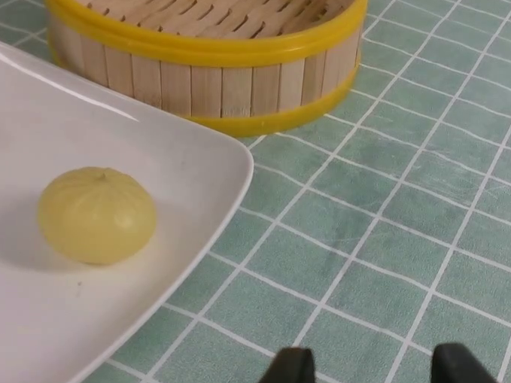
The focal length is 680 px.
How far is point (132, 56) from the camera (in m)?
0.411
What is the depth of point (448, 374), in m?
0.102
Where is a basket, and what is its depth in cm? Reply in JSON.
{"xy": [205, 22], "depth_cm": 49.6}
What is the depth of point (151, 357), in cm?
31.6
